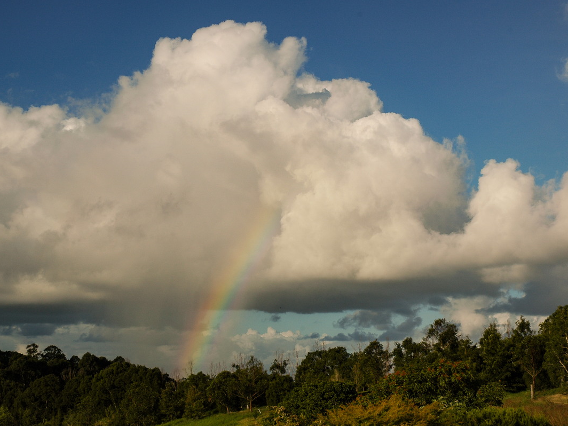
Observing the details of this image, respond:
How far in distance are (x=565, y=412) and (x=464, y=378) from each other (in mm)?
6265

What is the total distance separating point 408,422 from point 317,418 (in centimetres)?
799

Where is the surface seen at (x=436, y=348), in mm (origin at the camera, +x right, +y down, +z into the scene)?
(22111, 19649, 77230)

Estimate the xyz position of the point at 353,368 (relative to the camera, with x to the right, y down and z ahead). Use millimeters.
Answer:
(10442, 23288, 79581)

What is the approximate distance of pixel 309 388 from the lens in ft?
106

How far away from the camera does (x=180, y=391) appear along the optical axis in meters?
71.0

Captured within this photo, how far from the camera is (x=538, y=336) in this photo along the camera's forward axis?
6576 cm

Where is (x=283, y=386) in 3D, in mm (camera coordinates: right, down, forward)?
(-47, 20859, 63612)

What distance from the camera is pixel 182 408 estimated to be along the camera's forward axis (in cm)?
6597

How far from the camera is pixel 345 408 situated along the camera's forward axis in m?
23.5

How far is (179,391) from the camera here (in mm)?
70754

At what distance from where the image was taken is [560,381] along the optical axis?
188 feet

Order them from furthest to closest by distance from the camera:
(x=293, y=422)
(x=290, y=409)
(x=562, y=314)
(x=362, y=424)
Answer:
(x=562, y=314)
(x=290, y=409)
(x=293, y=422)
(x=362, y=424)

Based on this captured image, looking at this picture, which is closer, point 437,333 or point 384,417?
point 384,417

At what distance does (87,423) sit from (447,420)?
6286 centimetres

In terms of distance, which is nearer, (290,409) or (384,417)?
(384,417)

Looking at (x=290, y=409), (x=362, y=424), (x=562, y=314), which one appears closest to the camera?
(x=362, y=424)

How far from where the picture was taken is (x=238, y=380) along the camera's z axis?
2591 inches

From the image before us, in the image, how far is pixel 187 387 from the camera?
71.3 m

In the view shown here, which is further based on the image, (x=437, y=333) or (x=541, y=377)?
(x=437, y=333)

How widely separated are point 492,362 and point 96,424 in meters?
50.1

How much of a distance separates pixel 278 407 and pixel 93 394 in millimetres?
55107

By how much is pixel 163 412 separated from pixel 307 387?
38471 millimetres
